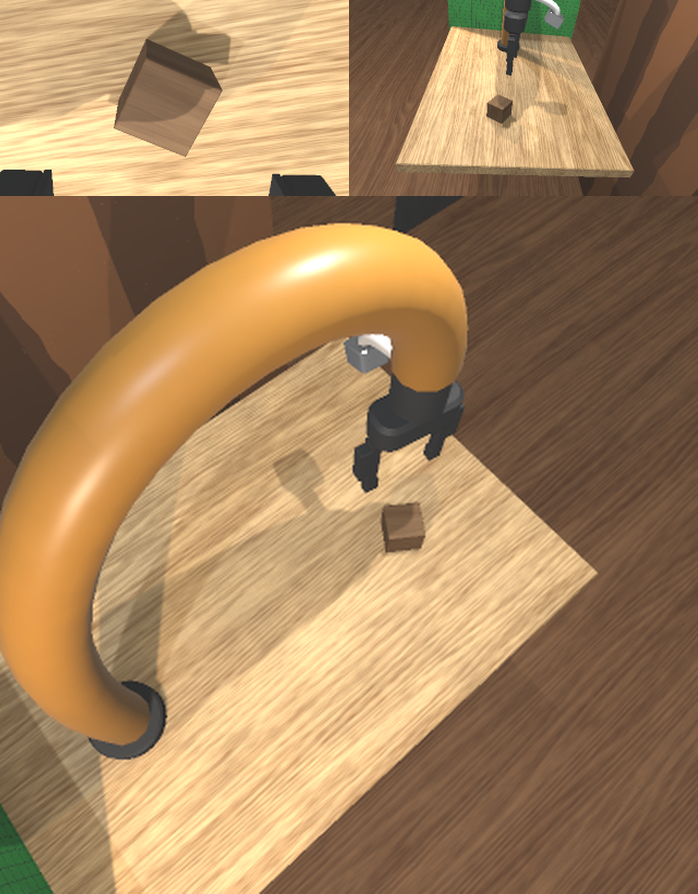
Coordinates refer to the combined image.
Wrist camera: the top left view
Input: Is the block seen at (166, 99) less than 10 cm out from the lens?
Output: no
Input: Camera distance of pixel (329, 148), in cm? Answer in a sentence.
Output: Relative to the camera, pixel (329, 148) sits at a depth of 31.2 cm.
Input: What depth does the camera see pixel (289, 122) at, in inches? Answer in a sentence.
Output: The camera sees pixel (289, 122) at a depth of 11.9 in.
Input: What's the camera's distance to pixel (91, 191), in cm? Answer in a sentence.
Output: Pixel (91, 191) is at a depth of 31.2 cm.
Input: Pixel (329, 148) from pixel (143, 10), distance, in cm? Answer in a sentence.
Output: Between pixel (329, 148) and pixel (143, 10), the distance is 17.2 cm.
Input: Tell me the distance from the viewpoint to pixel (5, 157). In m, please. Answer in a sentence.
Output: The distance between the lens and pixel (5, 157) is 0.296 m.
